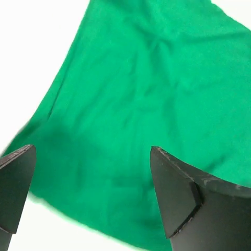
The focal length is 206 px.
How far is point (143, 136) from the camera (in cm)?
30.5
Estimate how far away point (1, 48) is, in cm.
22.6
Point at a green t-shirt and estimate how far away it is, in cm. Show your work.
Position in the image: (160, 104)
Opposite edges: (102, 232), (226, 15)
Apparent span = √((226 − 102)² + (232 − 15)²) = 250 px
True span ≈ 38.7 cm
Depth = focal length × true span ÷ apparent span = 206 × 38.7 ÷ 250 = 31.9 cm
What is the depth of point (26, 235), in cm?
27.4
